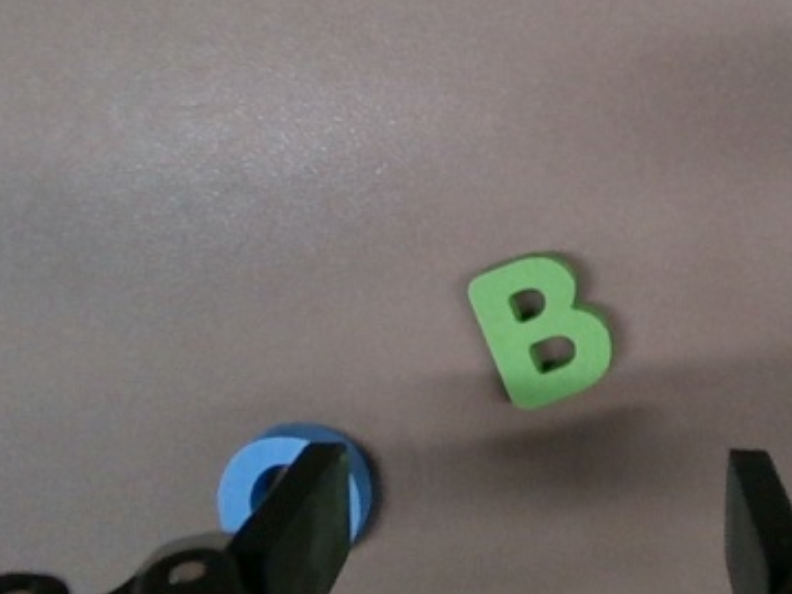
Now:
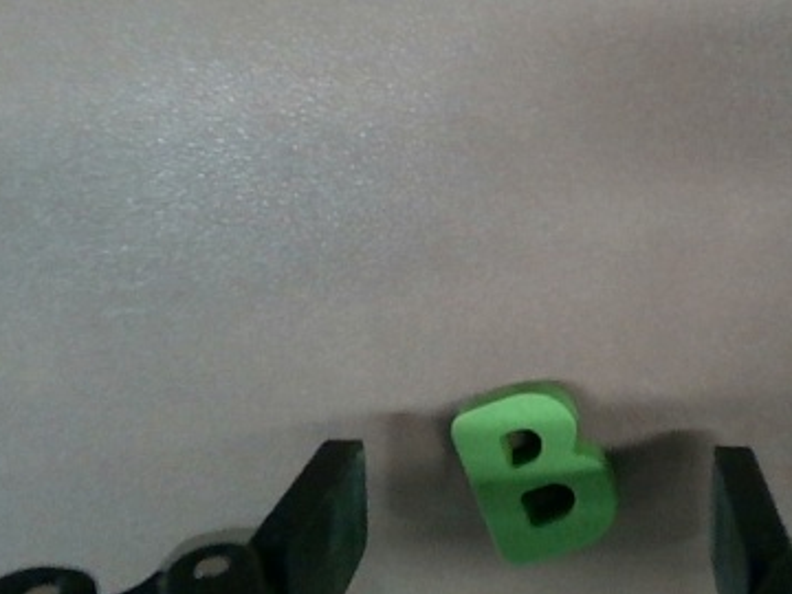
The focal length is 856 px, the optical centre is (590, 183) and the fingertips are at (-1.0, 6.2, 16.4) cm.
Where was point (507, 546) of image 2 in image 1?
[518, 389]
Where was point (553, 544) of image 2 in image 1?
[558, 387]
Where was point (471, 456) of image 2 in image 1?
[484, 312]
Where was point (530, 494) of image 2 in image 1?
[536, 345]
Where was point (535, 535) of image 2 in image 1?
[542, 380]
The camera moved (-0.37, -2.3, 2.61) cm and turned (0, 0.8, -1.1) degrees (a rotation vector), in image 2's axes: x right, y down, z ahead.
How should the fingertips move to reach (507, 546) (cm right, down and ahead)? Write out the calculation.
In image 1: (518, 389)
Lens distortion: small
With the camera's turn undone = (518, 389) rotated by (0, -0.8, 1.1) degrees = (502, 388)
Parallax in y = 388 - 546 = -158 px
Pixels from centre = 388 - 183 = 205 px
Depth = (focal length × move down - pixels from centre × move ahead) / parallax = (856 × (-2.3) - 205 × 2.61) / (-158) = (-1968.8 - 535.05) / (-158) = -2503.85 / (-158) = 15.8 cm
Right of the camera = (x - centre x) × depth / focal length = (507 - 590) × 15.8 / 856 = -1.5 cm
Down from the camera = (y - centre y) × depth / focal length = (546 - 183) × 15.8 / 856 = 6.7 cm
Offset = (right, down, depth) - fingertips = (-1.5, 6.7, 15.8) - (-1.0, 6.2, 16.4) = (-0.5, 0.5, -0.6) cm
Between the fingers? yes
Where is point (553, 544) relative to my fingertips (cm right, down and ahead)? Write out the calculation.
In image 1: (558, 387)
Lens distortion: small
With the camera's turn undone = (558, 387) rotated by (0, -0.8, 1.1) degrees = (542, 386)
Parallax in y = 386 - 544 = -158 px
Pixels from centre = 386 - 183 = 203 px
Depth = (focal length × move down - pixels from centre × move ahead) / parallax = (856 × (-2.3) - 203 × 2.61) / (-158) = (-1968.8 - 529.83) / (-158) = -2498.63 / (-158) = 15.8 cm
Right of the camera = (x - centre x) × depth / focal length = (553 - 590) × 15.8 / 856 = -0.7 cm
Down from the camera = (y - centre y) × depth / focal length = (544 - 183) × 15.8 / 856 = 6.7 cm
Offset = (right, down, depth) - fingertips = (-0.7, 6.7, 15.8) - (-1.0, 6.2, 16.4) = (0.3, 0.5, -0.6) cm
Between the fingers? yes
